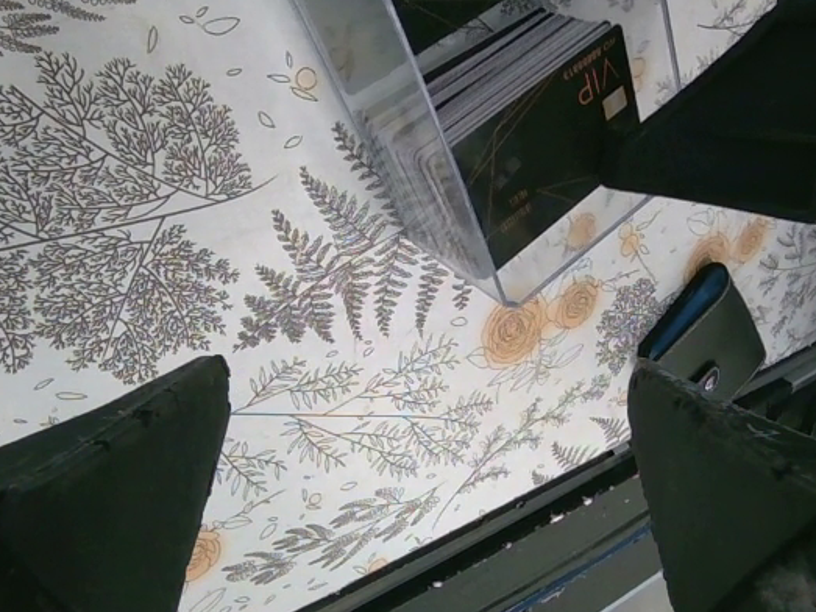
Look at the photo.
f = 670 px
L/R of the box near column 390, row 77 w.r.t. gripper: left
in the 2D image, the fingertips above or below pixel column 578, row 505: above
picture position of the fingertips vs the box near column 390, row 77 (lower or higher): lower
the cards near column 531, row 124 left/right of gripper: right
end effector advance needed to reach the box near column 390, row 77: 120 millimeters
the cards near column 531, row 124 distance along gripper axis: 102 millimeters
